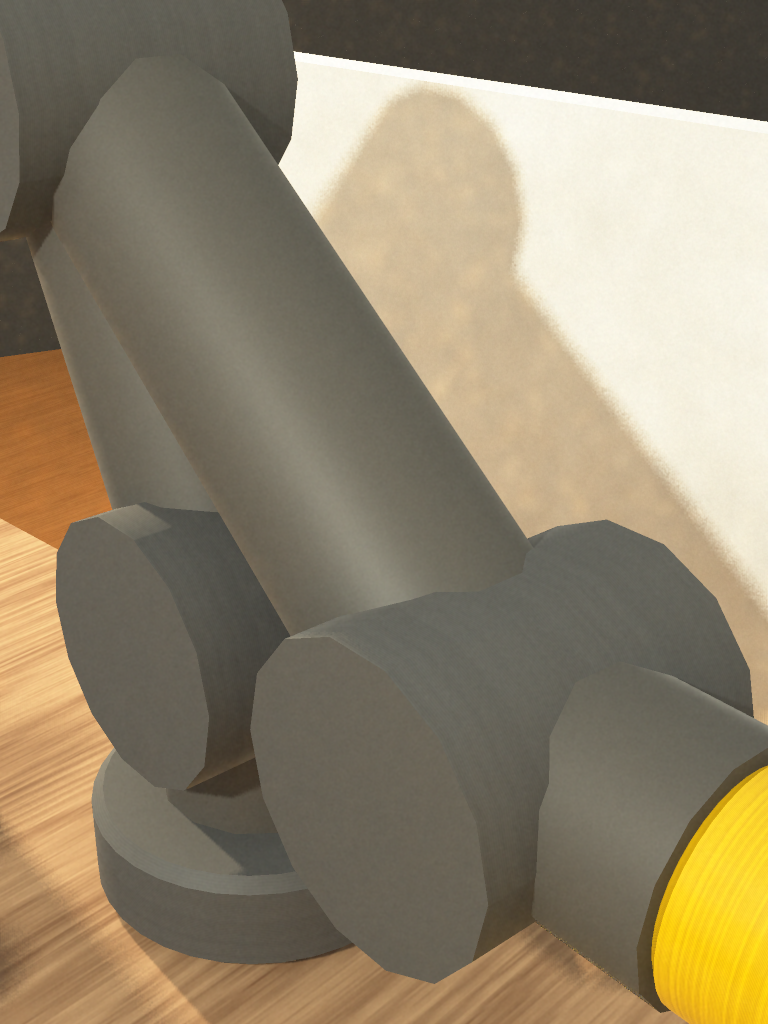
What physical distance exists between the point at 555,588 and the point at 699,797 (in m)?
0.07

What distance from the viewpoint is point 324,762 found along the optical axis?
1.099ft

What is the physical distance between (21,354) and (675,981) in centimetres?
347.9

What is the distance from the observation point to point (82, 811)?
511mm

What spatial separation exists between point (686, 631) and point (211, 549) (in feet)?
0.45

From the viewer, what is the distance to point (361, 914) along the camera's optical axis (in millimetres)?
342

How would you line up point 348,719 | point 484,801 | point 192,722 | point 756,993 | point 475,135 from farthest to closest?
1. point 475,135
2. point 192,722
3. point 348,719
4. point 484,801
5. point 756,993

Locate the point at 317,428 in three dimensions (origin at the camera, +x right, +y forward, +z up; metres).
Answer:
(-0.016, 0.353, 0.021)

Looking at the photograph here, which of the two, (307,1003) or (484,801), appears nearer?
(484,801)

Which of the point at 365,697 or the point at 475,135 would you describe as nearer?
the point at 365,697

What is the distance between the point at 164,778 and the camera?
0.42m

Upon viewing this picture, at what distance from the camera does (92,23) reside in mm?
387

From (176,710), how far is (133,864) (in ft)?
0.21

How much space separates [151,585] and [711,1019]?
18.9cm

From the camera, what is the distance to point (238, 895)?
1.398 ft

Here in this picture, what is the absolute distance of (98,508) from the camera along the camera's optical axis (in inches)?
109.78

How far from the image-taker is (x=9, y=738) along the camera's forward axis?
55.2 cm

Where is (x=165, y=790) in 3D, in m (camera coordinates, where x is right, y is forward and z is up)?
(-0.071, 0.465, -0.091)

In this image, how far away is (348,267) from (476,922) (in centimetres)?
42.3

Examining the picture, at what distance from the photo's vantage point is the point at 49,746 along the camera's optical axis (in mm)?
547

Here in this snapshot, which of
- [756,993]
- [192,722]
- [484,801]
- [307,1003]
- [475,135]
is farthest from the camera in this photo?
[475,135]

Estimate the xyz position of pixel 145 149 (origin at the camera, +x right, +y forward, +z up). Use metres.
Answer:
(-0.064, 0.384, 0.098)
